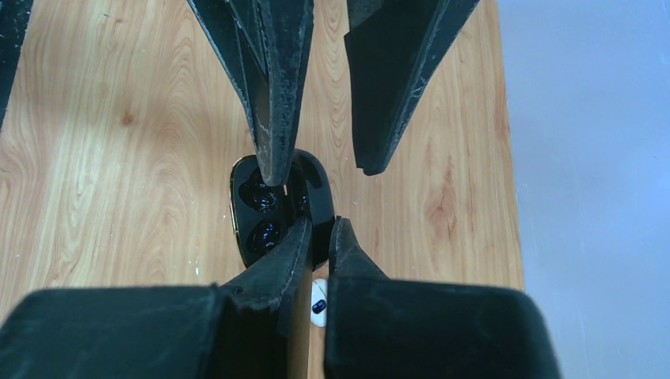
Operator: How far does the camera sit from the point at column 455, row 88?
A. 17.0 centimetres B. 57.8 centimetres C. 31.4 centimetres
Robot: B. 57.8 centimetres
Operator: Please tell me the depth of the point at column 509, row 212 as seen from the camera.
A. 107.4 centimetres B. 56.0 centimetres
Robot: B. 56.0 centimetres
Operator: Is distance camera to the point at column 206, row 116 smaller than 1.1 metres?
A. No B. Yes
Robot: B. Yes
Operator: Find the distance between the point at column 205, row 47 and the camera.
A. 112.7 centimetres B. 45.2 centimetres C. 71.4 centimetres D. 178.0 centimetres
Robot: B. 45.2 centimetres
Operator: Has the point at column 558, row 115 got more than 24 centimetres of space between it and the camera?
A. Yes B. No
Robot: A. Yes
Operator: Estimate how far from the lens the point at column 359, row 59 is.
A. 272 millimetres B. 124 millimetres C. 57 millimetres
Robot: B. 124 millimetres
